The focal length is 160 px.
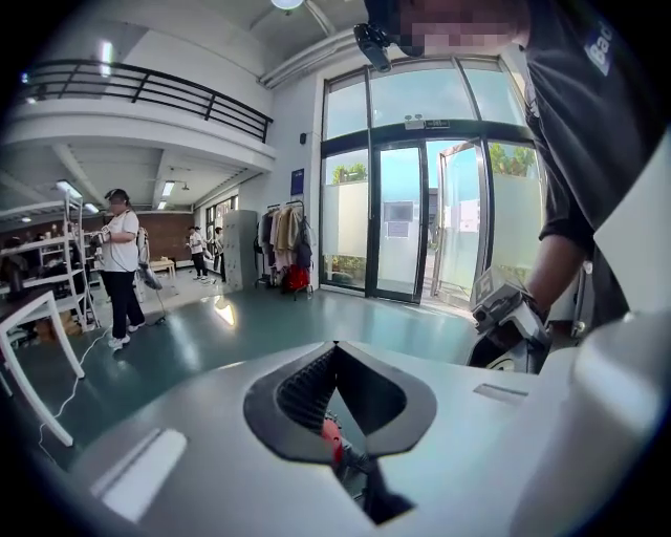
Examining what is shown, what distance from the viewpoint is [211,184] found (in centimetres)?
335.3

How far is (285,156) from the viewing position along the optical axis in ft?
8.10

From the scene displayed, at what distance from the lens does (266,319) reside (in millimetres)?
1683

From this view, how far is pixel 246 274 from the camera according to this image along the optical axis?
2922mm

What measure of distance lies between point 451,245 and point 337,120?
273.7cm

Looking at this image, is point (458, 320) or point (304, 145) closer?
point (458, 320)

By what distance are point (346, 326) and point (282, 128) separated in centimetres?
357.5

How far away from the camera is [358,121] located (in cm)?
201.5

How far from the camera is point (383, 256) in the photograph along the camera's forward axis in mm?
2255

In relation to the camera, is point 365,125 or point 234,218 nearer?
point 365,125

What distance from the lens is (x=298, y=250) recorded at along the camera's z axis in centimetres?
226.6

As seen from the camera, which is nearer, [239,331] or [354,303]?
[239,331]

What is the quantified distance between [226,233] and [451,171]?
13.419ft

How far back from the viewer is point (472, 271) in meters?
1.67

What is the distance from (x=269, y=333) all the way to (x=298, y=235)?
1378mm

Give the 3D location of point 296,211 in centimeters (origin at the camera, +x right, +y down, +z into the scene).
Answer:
(-58.7, -78.9, 223.1)

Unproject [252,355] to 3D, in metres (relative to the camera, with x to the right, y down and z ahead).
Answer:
(-0.675, 0.730, 1.085)
